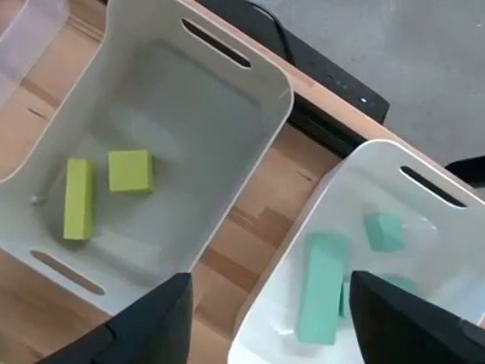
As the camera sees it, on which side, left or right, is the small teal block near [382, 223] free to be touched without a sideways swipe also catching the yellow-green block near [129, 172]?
right
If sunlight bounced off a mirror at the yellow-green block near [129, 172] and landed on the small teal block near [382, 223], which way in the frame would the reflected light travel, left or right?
right
